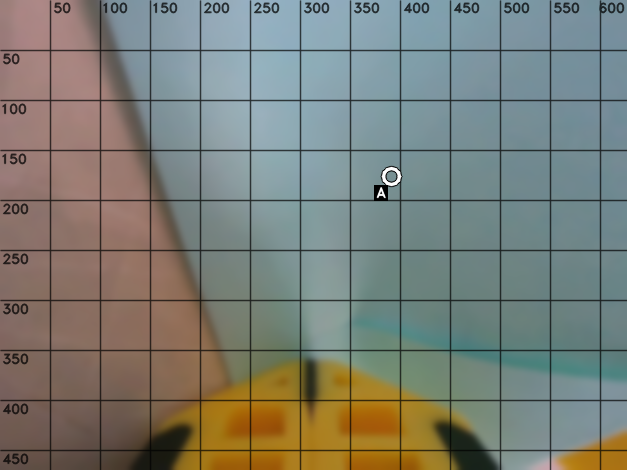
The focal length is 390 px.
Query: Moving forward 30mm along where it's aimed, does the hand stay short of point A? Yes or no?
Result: No
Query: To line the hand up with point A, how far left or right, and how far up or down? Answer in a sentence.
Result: Relative to where the gripper currently aims, point A lies 17mm right and 47mm up.
